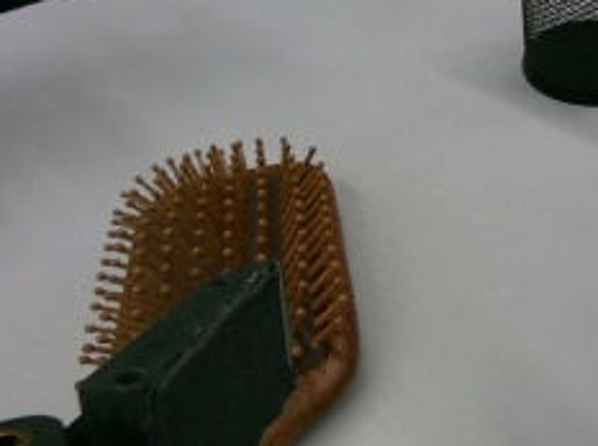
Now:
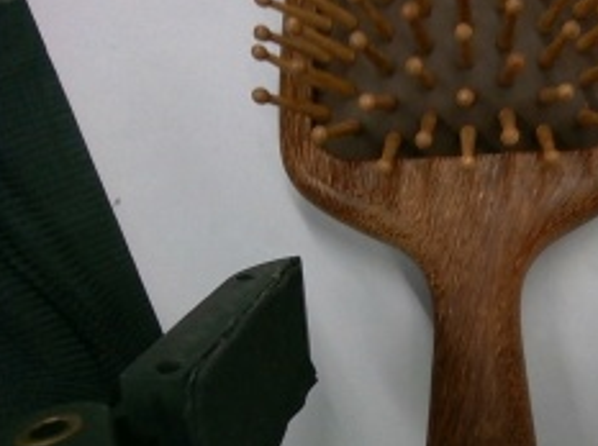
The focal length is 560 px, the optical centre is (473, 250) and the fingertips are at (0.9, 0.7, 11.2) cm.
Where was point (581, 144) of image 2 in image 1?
[300, 371]
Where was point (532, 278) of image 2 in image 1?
out of view
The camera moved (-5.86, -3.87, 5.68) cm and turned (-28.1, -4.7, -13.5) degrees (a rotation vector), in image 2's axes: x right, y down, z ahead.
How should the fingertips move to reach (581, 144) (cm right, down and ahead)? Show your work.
Same point in image 1: (300, 371)
Lens distortion: small
With the camera's turn undone = (300, 371) rotated by (28.1, 4.7, 13.5) degrees = (354, 54)
Shift in x = 354 - 581 = -227 px
Pixels from centre = 354 - 473 = -119 px
Depth = (focal length * move right - pixels from centre * move ahead) / shift = (560 * (-5.86) - (-119) * 5.68) / (-227) = (-3281.6 - (-675.92)) / (-227) = -2605.68 / (-227) = 11.5 cm
Right of the camera = (x - centre x) * depth / focal length = (581 - 473) * 11.5 / 560 = 2.2 cm
Down from the camera = (y - centre y) * depth / focal length = (144 - 250) * 11.5 / 560 = -2.2 cm
From the fingertips = (right, down, depth) - fingertips = (2.2, -2.2, 11.5) - (0.9, 0.7, 11.2) = (1.3, -2.9, 0.3) cm
Between the fingers? no
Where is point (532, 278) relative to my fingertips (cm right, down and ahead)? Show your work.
Same point in image 1: out of view, so can't triangulate
Estimated depth: about 12.5 cm
Right of the camera = (x - centre x) * depth / focal length = (532 - 473) * 12.5 / 560 = 1.3 cm
Down from the camera = (y - centre y) * depth / focal length = (278 - 250) * 12.5 / 560 = 0.6 cm
From the fingertips = (right, down, depth) - fingertips = (1.3, 0.6, 12.5) - (0.9, 0.7, 11.2) = (0.4, -0.1, 1.3) cm
Between the fingers? maybe
